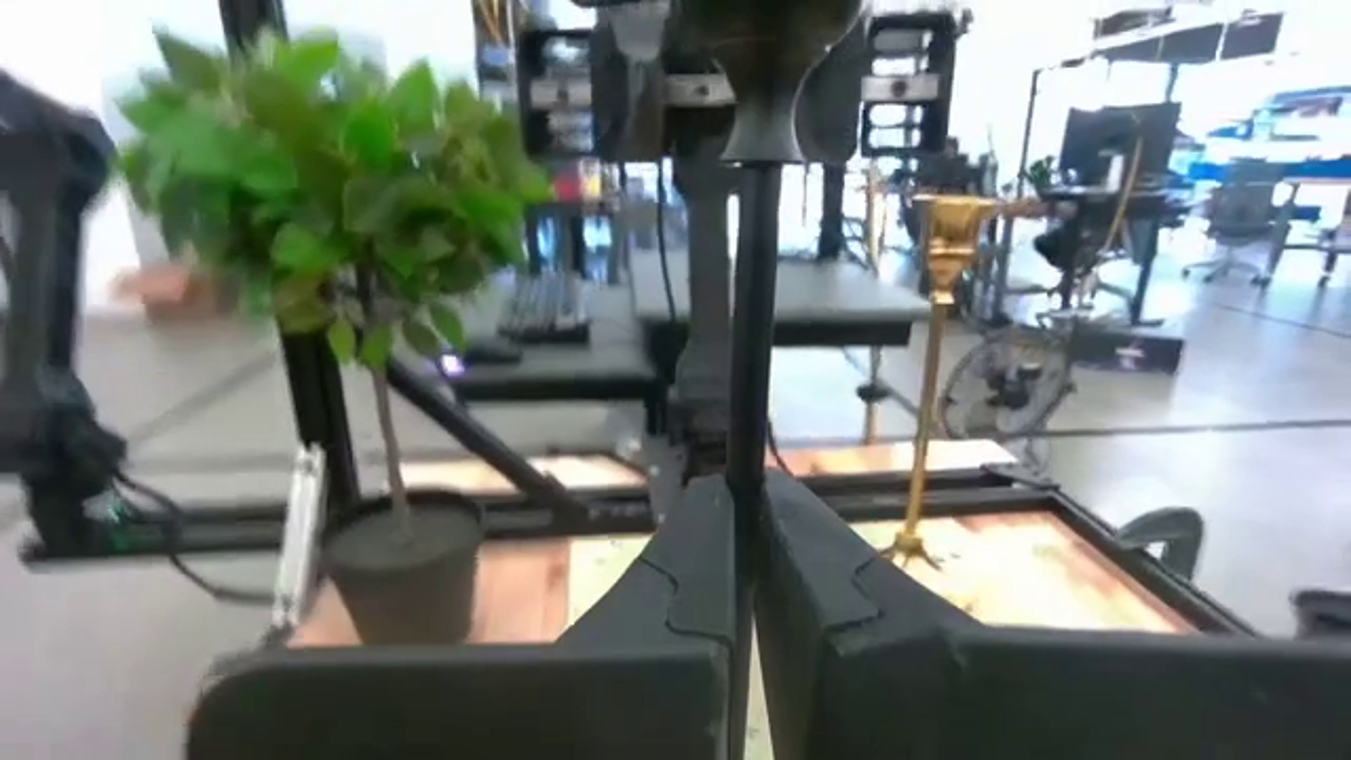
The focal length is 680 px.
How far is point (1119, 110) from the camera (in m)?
3.997
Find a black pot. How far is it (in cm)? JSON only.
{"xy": [402, 571], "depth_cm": 46.1}
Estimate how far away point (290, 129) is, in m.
0.315
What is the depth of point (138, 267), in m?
4.734
